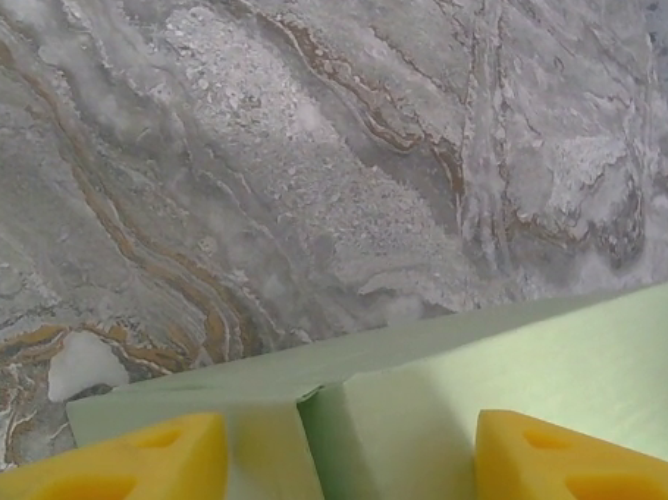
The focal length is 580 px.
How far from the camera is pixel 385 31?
27.8cm

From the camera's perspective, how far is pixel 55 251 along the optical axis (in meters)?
0.160

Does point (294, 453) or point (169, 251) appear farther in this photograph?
point (169, 251)

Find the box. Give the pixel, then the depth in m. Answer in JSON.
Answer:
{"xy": [524, 359], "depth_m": 0.113}

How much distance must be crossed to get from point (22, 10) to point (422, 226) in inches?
7.01

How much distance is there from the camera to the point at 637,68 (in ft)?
1.727

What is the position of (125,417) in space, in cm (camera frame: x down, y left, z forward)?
(3.7, 4.6, 13.0)

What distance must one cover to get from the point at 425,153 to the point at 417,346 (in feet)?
0.579

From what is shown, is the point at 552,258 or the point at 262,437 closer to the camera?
the point at 262,437

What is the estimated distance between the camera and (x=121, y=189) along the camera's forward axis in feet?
0.576

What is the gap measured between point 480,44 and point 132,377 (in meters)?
0.274

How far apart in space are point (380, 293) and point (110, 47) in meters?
0.137

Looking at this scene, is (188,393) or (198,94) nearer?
(188,393)

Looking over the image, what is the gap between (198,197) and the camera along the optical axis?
193mm

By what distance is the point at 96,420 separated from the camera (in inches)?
5.63

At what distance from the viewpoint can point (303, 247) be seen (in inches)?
8.63

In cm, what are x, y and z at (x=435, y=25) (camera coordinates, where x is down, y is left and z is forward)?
(-12.3, -5.5, 30.9)

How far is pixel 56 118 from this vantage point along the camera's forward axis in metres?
0.166
